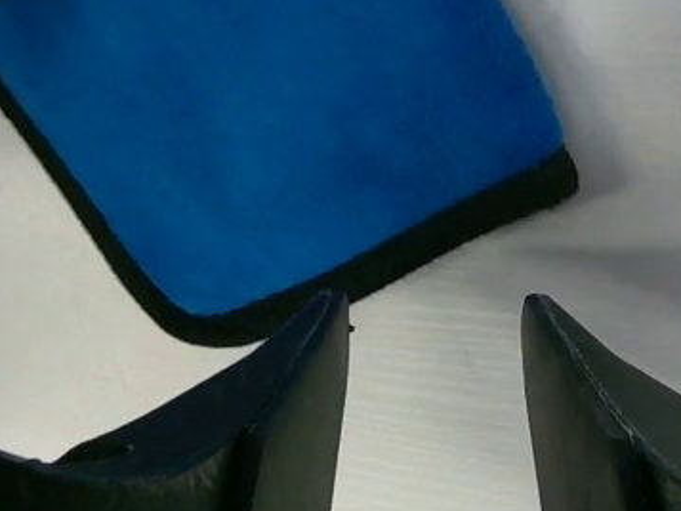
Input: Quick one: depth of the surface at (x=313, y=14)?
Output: About 16.3 centimetres.
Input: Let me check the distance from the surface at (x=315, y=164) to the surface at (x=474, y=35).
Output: About 5.1 centimetres.
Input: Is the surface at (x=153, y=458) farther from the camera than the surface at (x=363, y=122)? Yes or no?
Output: No.
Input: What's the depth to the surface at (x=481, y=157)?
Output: About 15.7 centimetres.
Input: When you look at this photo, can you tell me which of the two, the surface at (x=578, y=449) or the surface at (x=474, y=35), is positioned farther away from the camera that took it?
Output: The surface at (x=474, y=35).
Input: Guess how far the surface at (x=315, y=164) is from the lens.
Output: About 18.0 centimetres.
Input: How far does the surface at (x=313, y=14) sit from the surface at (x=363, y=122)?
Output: About 2.6 centimetres.
